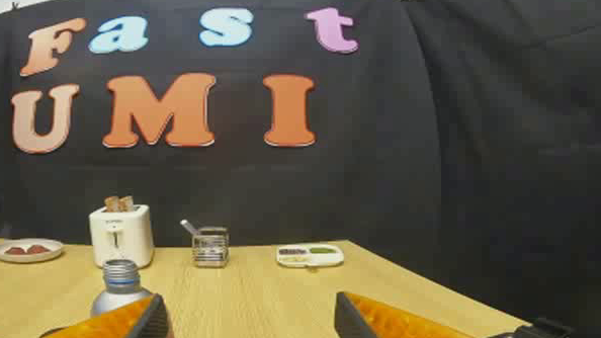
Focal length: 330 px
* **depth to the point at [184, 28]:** 94 centimeters
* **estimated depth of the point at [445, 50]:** 100 centimeters
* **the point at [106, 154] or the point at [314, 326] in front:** the point at [314, 326]
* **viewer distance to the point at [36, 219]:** 80 centimeters
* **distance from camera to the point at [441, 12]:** 98 centimeters
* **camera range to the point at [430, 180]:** 106 centimeters
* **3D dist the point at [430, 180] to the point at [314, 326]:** 78 centimeters
